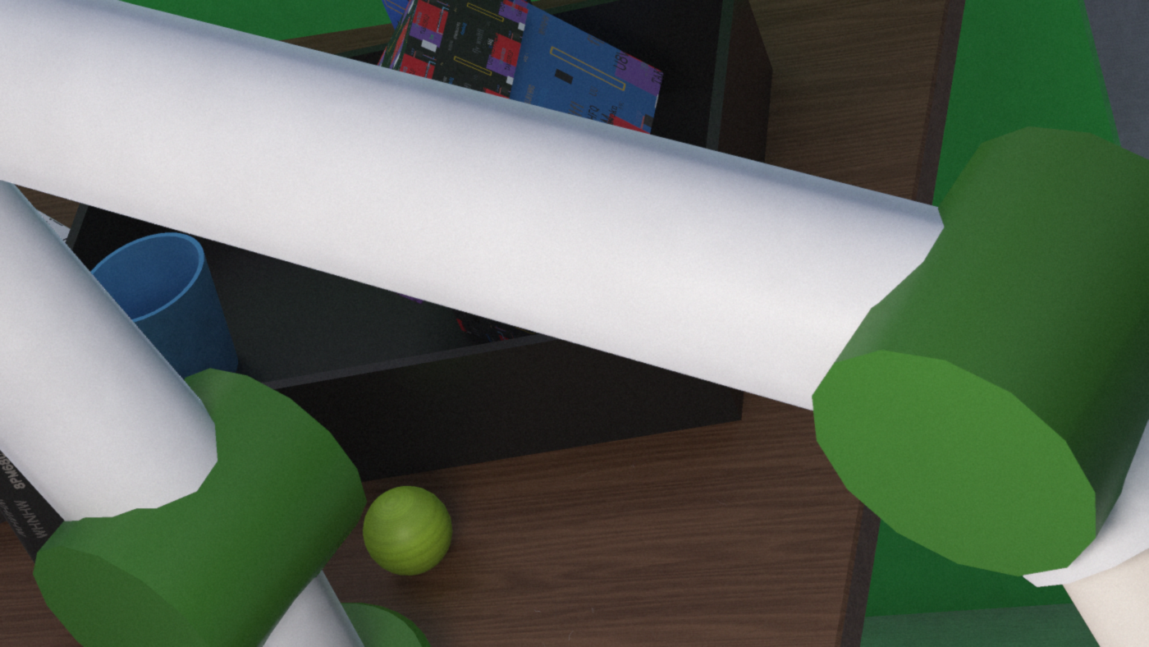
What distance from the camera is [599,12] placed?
5.373 ft

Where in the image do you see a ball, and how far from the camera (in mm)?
(407, 530), 1402 mm

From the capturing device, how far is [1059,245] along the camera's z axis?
0.91 meters

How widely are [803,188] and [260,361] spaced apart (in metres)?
0.70

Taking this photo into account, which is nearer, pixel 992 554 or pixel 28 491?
pixel 992 554

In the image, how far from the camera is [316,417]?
1.47 m

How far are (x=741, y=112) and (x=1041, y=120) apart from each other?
577 millimetres

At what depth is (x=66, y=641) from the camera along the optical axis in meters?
1.48

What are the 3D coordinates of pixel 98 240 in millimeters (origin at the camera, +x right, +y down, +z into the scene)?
(-282, -49, 1656)

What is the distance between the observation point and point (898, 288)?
92.7 cm

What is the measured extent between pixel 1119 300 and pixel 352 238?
0.28 m

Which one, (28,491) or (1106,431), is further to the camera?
(28,491)

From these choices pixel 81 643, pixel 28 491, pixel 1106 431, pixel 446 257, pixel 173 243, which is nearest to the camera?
pixel 1106 431

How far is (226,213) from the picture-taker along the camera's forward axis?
102.9cm

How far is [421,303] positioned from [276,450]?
29.7 centimetres

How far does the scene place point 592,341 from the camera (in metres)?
0.99

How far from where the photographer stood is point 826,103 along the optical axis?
1619 mm

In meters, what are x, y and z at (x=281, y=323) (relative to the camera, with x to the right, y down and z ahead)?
(-0.171, 0.000, 1.626)
